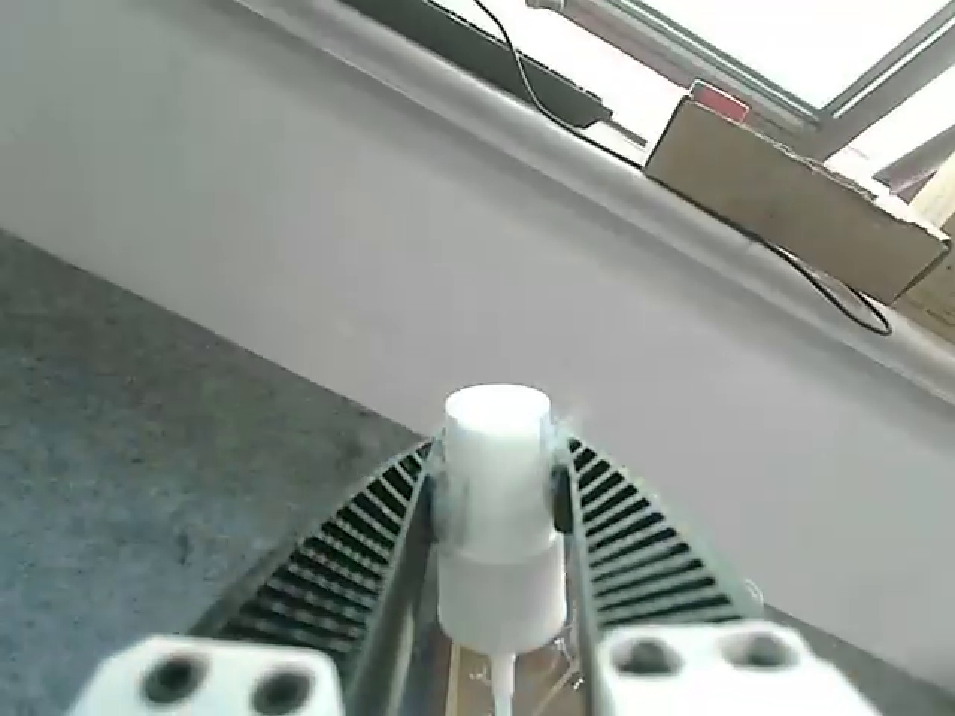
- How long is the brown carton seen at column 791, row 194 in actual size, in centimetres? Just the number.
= 20.7
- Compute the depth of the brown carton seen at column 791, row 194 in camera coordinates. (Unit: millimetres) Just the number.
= 451
